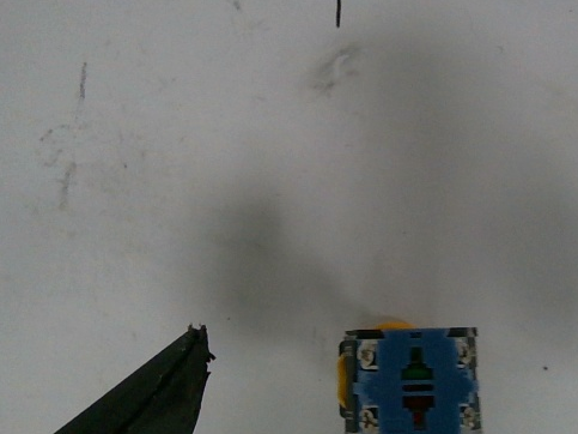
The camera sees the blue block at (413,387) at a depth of 12cm.
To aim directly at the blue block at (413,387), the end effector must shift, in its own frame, down.
